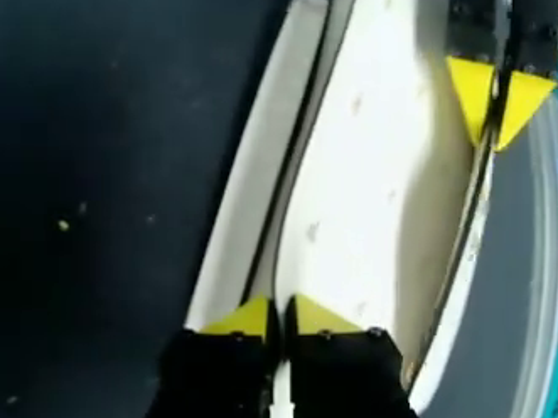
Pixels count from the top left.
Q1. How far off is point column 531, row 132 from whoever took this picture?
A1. 28 inches.

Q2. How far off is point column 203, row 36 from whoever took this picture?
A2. 6 inches.

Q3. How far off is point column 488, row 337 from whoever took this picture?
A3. 12 inches.

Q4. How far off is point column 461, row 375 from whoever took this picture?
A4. 11 inches.

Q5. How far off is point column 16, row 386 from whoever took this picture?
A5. 4 inches.

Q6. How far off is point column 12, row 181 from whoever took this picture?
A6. 4 inches.

